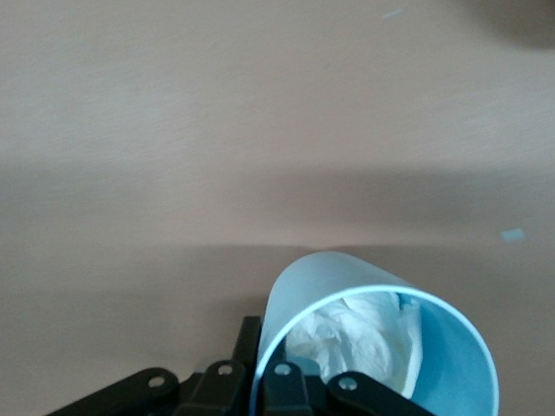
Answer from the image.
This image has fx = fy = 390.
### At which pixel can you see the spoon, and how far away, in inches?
I can't spot any spoon.

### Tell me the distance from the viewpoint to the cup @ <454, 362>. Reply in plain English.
6 inches from the camera.

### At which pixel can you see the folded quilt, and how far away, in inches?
I can't find the folded quilt in this picture.

